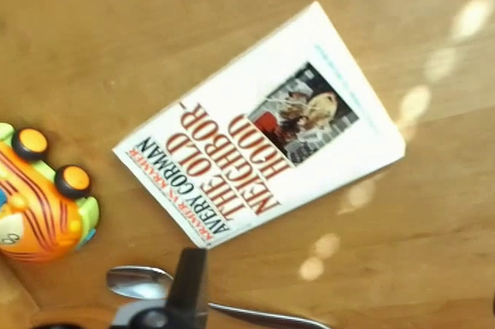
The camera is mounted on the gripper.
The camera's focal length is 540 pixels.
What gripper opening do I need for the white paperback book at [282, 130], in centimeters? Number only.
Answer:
10.8
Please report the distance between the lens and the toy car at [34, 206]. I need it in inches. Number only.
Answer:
16.2
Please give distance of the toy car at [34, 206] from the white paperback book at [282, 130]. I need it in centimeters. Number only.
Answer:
20.3
